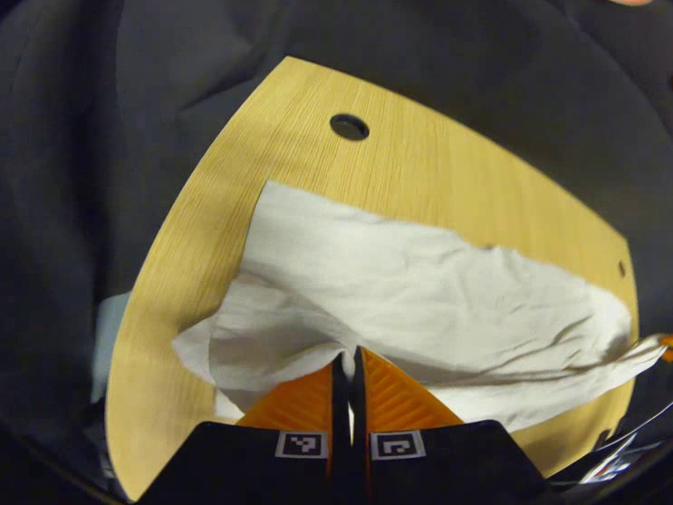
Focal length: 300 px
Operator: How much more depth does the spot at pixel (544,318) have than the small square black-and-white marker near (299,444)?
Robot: 27.6 cm.
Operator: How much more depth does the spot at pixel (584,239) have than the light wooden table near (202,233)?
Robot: 17.2 cm.
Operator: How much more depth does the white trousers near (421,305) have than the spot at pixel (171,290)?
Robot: 6.1 cm.
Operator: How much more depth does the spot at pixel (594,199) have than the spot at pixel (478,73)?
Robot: 17.6 cm.
